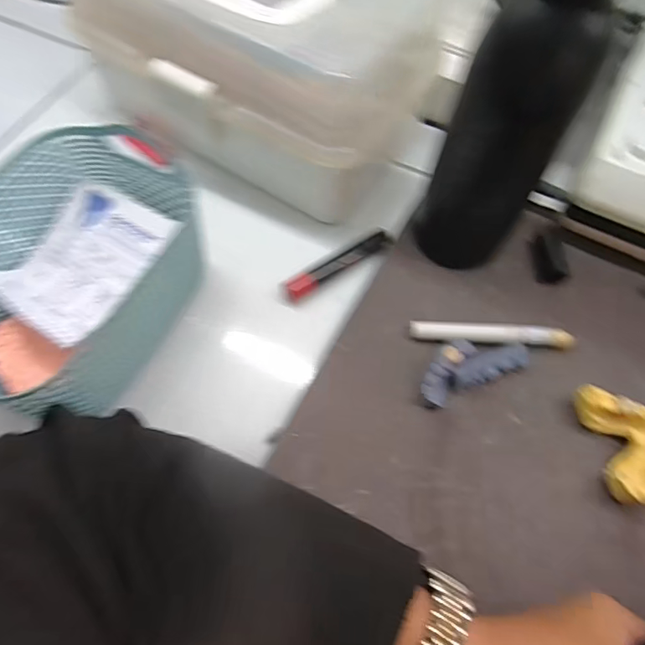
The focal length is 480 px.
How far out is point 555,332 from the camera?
1.059 feet

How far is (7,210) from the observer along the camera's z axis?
0.29m

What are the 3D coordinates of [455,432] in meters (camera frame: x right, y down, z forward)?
(0.084, 0.070, 0.305)

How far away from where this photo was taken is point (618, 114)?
1.143ft

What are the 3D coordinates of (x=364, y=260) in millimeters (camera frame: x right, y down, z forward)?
(31, -46, 351)

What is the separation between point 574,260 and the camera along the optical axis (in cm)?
35.5

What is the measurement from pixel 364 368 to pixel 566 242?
0.18 m

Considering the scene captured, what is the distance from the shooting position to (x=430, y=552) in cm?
26.9

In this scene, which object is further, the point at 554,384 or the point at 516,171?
the point at 554,384

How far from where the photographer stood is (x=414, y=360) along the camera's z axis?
1.057ft

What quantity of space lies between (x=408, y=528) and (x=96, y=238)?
27.0cm

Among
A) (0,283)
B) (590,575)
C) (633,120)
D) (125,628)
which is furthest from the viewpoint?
(633,120)

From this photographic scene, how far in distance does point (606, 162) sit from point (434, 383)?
19.3 centimetres

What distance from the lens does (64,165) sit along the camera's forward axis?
0.31m

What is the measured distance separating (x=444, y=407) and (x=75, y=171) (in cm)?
29.1

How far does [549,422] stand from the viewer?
31.0 centimetres

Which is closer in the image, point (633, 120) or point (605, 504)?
point (605, 504)

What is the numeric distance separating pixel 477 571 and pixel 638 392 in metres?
0.17

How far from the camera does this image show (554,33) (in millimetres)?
225

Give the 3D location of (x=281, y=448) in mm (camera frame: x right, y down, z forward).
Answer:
(-25, 77, 291)

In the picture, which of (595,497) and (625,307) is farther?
(625,307)

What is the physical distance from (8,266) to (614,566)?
40.6 cm

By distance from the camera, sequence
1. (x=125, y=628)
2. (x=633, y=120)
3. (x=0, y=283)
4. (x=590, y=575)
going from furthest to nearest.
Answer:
(x=633, y=120)
(x=0, y=283)
(x=590, y=575)
(x=125, y=628)
